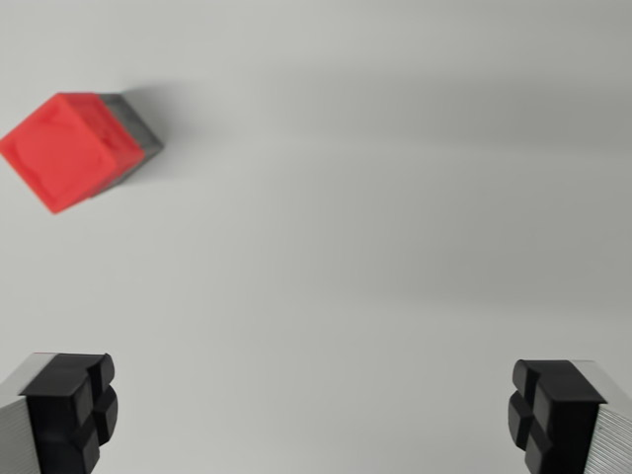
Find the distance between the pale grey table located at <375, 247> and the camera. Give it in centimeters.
43.5 cm
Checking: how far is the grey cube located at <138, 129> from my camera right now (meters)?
0.385 m
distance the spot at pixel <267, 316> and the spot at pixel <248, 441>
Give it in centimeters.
13.3 cm
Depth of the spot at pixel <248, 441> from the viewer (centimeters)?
48.5 cm
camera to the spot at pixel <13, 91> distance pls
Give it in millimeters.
395 mm
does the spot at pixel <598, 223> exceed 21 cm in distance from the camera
yes
